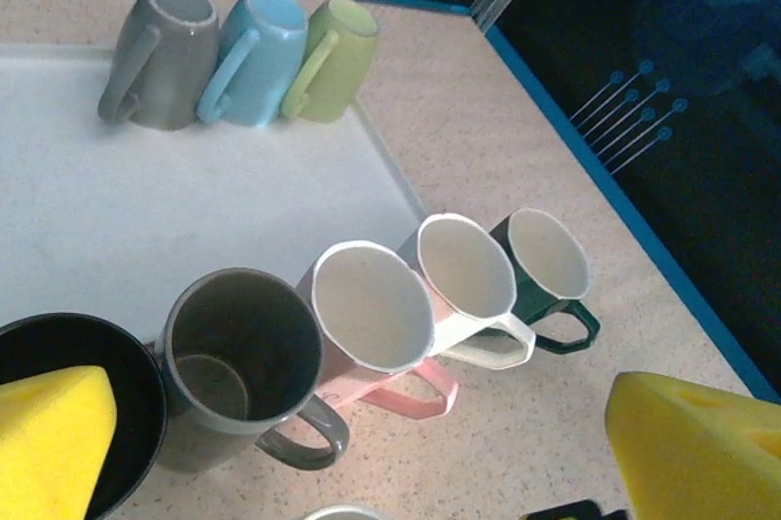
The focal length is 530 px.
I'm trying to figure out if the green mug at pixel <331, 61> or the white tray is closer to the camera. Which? white tray
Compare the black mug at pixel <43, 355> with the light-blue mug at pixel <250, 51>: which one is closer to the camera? black mug
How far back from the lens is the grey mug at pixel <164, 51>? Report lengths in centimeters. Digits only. 38.6
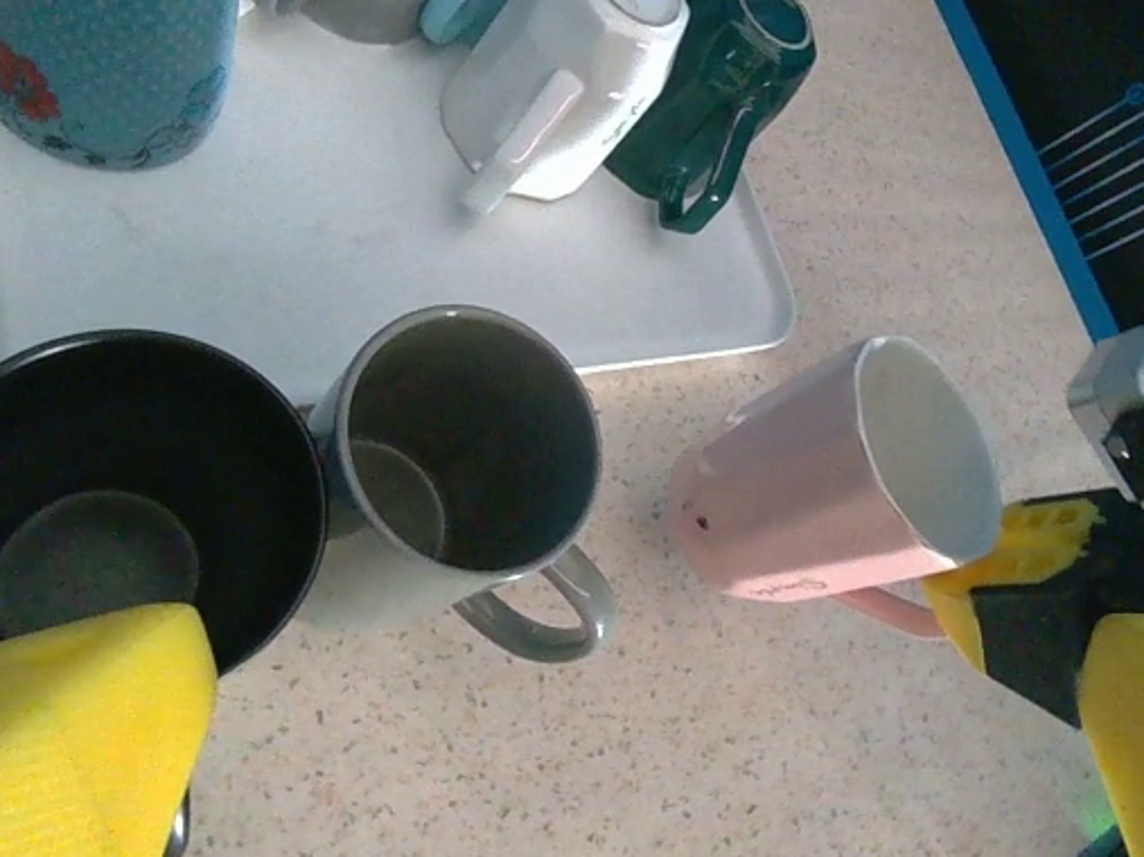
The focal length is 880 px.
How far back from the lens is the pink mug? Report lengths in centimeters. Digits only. 29.2
